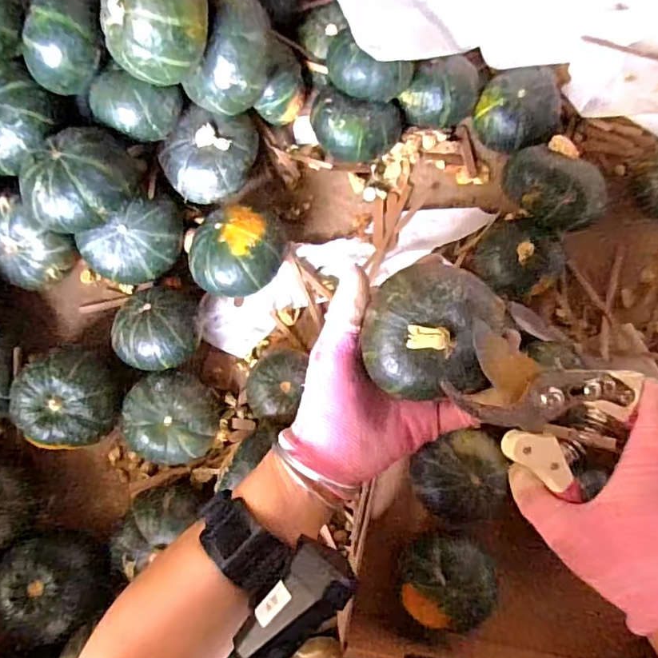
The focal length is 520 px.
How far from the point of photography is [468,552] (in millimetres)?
427

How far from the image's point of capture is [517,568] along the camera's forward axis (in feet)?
1.415

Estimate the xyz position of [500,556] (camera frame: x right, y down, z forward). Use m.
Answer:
(0.148, 0.196, 0.438)

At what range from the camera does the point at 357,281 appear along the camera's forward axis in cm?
30.9

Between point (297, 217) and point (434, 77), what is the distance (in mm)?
177

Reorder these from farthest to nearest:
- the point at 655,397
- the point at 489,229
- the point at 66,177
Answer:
1. the point at 489,229
2. the point at 66,177
3. the point at 655,397

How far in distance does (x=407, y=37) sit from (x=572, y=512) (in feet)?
1.316

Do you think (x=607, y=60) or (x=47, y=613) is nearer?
(x=47, y=613)

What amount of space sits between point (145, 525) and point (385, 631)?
0.744 ft

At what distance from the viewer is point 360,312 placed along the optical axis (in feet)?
1.017

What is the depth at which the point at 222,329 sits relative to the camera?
51.0cm

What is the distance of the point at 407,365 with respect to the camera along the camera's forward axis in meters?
0.293

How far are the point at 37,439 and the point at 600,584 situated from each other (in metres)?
0.434

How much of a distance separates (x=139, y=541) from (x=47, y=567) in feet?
0.265

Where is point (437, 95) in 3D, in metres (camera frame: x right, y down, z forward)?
(0.098, -0.210, 0.483)

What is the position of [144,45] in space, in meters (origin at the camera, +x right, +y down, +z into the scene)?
(-0.126, -0.192, 0.360)

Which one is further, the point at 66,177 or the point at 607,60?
the point at 607,60

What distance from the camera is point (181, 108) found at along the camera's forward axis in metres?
0.457

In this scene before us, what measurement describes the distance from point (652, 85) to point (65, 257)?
585 millimetres

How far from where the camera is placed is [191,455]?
46.2cm

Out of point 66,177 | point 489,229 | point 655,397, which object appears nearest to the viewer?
point 655,397

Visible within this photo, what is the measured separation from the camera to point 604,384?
0.962ft

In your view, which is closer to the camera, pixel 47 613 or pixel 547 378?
pixel 547 378
